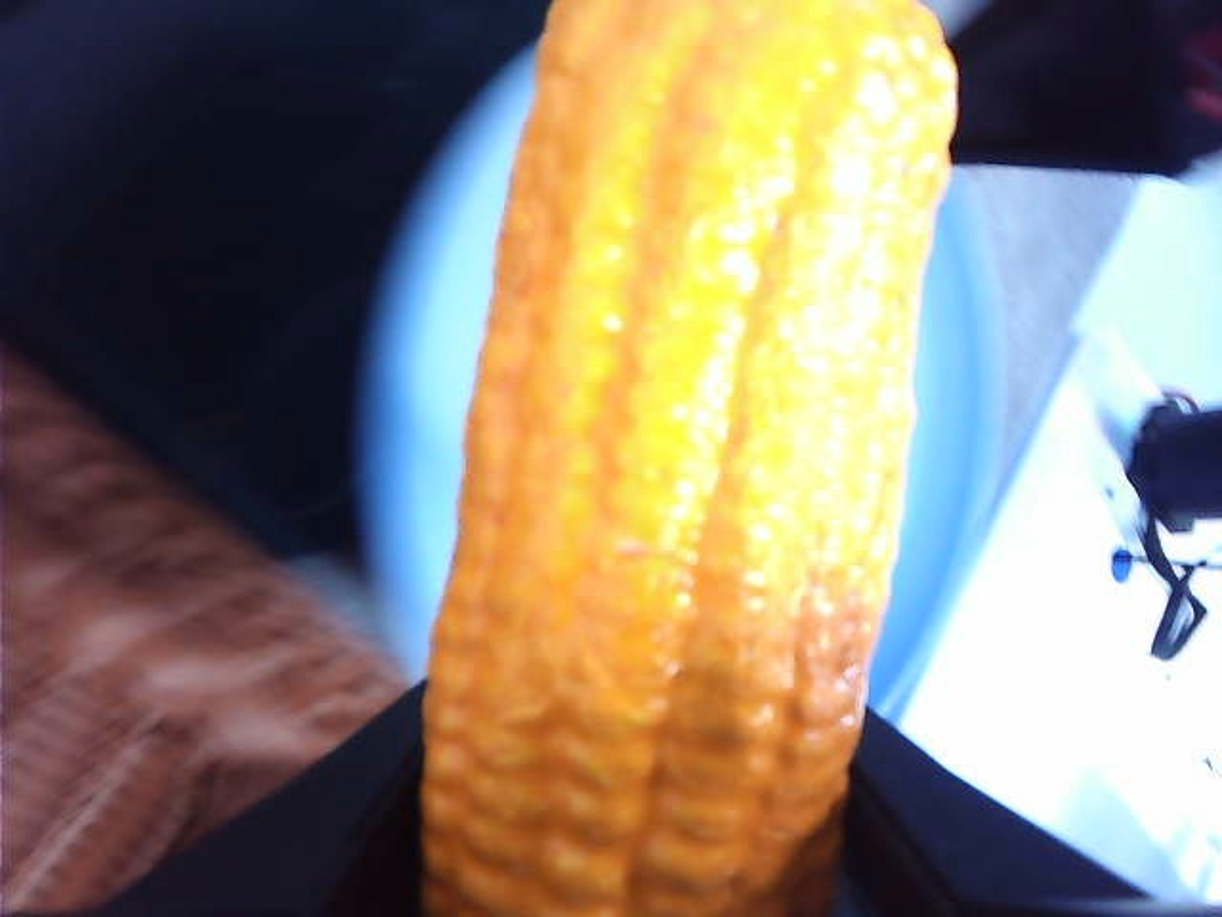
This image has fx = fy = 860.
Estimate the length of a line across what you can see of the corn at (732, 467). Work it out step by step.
True span ~ 4.1 cm
Endpoints: (467, 425), (901, 495)
Span in the image = sqrt((901 - 467)**2 + (495 - 425)**2) = 440 px
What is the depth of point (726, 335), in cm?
7.3
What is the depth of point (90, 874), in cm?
20.7
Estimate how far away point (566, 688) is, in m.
0.073
